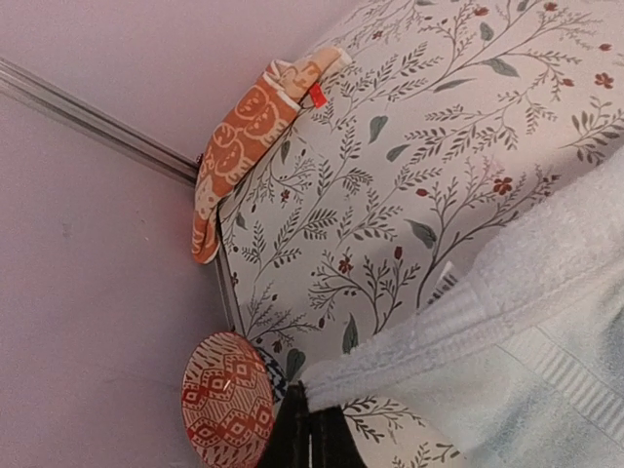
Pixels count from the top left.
nearer the camera? point (285, 122) or point (377, 301)

Point (377, 301), by the look of it.

Nearer to camera: point (507, 446), or point (417, 165)?

The nearer one is point (507, 446).

How much distance lies between point (377, 301) and point (285, 122), point to point?

Roughly 9.0 inches.

Is the camera more than 5 inches away from point (190, 430)? Write 1 for yes and 0 for no.

1

what depth is point (227, 430) at

Roughly 10.1 inches.

How far are point (458, 149) and point (417, 165) from each other?

Estimated: 1.4 inches.

At what distance from the camera does point (458, 149) appear?

Its depth is about 9.3 inches.

Now find how far point (507, 446) is from point (227, 430).

Somewhere around 9.0 inches.

